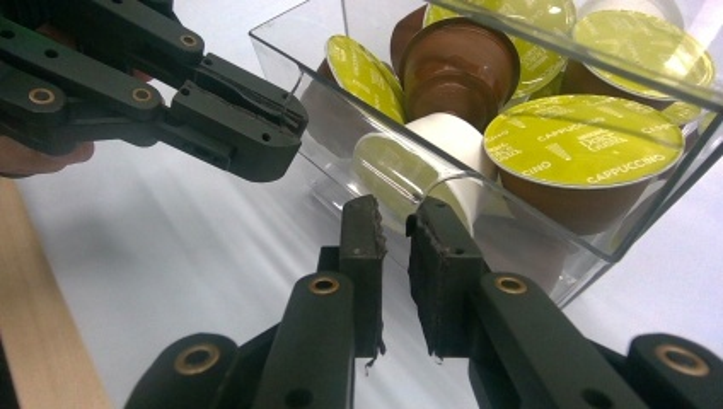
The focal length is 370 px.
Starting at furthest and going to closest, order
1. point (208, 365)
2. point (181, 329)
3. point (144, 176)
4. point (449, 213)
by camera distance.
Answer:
point (144, 176) > point (181, 329) > point (449, 213) > point (208, 365)

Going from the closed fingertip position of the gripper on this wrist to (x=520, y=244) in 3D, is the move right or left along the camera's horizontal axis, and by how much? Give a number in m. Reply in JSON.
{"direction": "right", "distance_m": 0.030}

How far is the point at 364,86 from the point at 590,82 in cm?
8.0

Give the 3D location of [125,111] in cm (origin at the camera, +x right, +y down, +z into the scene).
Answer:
(-6.6, -2.6, 10.3)

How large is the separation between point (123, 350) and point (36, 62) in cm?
14.4

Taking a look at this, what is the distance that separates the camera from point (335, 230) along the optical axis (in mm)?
209

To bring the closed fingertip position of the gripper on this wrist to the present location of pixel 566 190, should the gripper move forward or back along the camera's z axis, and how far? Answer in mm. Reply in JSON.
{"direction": "back", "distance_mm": 27}

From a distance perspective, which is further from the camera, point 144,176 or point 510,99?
point 144,176

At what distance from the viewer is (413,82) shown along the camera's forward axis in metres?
0.14

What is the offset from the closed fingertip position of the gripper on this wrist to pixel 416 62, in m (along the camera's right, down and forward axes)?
(0.013, -0.061, 0.030)

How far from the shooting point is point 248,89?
124 millimetres

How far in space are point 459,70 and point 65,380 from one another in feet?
0.76

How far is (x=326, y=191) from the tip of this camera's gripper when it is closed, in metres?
0.09

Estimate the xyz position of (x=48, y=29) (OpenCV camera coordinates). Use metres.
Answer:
(-0.103, -0.058, 0.122)

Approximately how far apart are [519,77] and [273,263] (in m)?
0.15

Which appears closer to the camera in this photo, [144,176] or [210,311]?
[210,311]

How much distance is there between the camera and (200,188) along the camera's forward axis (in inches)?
9.47

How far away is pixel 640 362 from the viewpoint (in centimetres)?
5.3

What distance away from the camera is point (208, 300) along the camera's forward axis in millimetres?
193

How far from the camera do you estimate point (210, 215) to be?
22.7 cm

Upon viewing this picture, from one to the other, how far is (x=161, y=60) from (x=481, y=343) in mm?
132

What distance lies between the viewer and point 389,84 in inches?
6.29

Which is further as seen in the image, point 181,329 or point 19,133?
point 181,329

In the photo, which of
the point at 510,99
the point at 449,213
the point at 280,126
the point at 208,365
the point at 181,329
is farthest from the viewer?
the point at 181,329

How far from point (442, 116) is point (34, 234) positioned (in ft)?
0.92

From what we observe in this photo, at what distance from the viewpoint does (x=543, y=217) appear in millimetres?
82

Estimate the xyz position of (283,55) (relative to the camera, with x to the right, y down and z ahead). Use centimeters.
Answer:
(-2.7, -5.2, 13.0)
